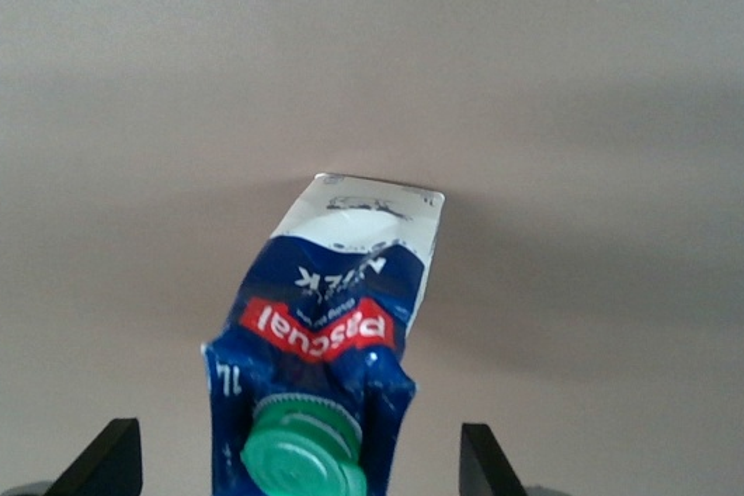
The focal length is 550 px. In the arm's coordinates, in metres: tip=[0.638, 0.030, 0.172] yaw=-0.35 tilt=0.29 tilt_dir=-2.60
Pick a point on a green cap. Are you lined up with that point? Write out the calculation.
Green cap: pixel (302, 447)
Going straight down, the gripper lands at: (306, 436)
Offset right in the picture ≈ 0.005 m
Offset up in the picture ≈ 0.020 m (as if seen from straight overhead; perspective puts the point's pixel below the landing spot)
Picture right, in the arm's axes = (cos(yaw), sin(yaw)) = (cos(-0.35), sin(-0.35)) = (0.939, -0.343)
Picture up, in the arm's axes = (-sin(yaw), cos(yaw)) = (0.343, 0.939)
Move = offset right * picture right + offset up * picture up = 0.005 * (0.939, -0.343) + 0.020 * (0.343, 0.939) = (0.012, 0.017) m
Target = tip + move = (0.638, 0.030) + (0.012, 0.017) = (0.650, 0.047) m
Distance to move = sqrt(0.012^2 + 0.017^2) = 0.021 m
Lined up (within 0.02 m)? 0.021 >= 0.02, so no
